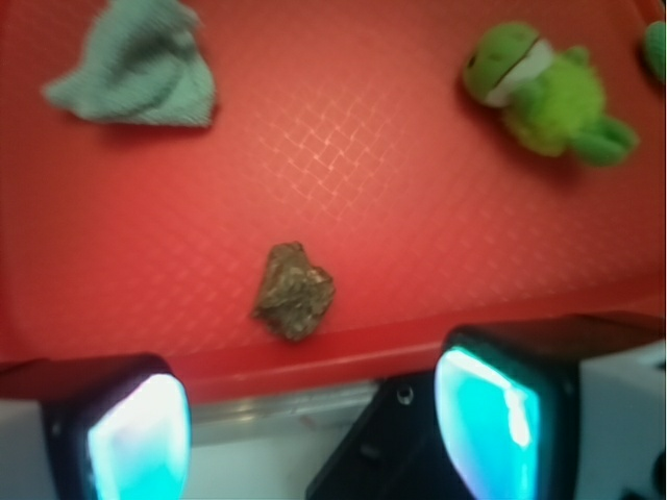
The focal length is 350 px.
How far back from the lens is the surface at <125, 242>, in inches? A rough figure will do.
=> 6 in
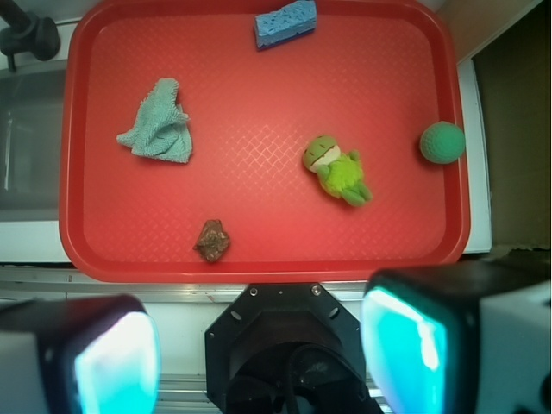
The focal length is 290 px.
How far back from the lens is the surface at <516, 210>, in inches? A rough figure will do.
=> 10 in
